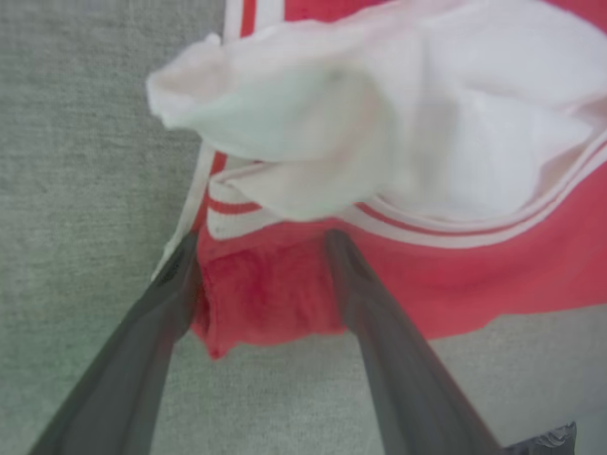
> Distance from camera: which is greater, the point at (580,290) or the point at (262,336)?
The point at (580,290)
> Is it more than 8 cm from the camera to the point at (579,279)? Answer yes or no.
Yes
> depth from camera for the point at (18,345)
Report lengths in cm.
8.2 cm
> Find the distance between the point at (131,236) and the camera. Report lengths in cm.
8.3 cm
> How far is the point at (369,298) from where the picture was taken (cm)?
7.9 cm
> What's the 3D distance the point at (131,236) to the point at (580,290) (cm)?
19.5 cm
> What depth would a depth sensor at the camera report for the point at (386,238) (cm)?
11.5 cm
